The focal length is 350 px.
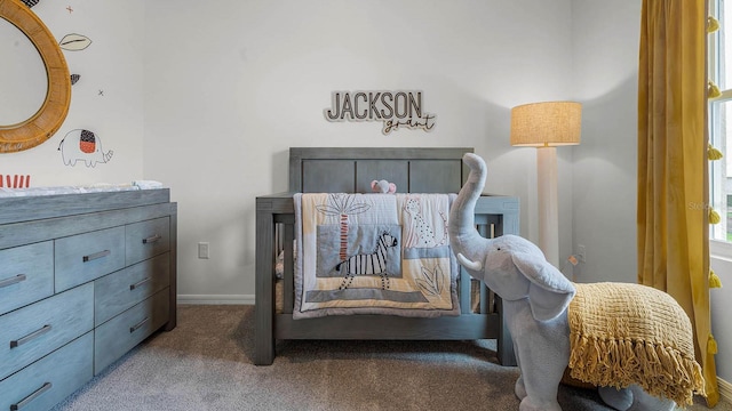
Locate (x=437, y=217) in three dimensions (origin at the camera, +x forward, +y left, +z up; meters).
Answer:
(1.52, -0.31, -0.05)

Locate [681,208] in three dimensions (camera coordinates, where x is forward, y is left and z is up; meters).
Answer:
(1.39, -1.26, -0.01)

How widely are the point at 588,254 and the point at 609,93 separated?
100 cm

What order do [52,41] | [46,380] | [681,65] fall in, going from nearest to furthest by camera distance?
1. [46,380]
2. [681,65]
3. [52,41]

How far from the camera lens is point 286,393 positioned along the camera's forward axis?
1355mm

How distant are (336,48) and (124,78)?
1392 mm

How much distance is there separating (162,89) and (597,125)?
9.38ft

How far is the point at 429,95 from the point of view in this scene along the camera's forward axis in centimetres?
242

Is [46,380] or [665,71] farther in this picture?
[665,71]

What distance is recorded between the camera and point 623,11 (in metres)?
1.94

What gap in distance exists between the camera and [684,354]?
3.19ft

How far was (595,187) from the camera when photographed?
2186 mm

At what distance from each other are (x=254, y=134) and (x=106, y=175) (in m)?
0.92

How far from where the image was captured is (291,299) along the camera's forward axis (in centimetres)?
157

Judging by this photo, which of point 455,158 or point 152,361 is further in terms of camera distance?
point 455,158

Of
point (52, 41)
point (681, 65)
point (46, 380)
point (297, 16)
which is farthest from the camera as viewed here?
point (297, 16)

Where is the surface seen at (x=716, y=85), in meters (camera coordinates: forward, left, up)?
(1.44, -1.45, 0.50)

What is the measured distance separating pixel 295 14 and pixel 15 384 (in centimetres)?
237

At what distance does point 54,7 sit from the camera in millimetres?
1787

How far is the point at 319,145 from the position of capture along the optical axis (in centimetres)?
243

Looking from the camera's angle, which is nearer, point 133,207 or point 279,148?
point 133,207

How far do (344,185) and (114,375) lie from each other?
61.3 inches

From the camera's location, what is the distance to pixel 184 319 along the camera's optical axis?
2.13m
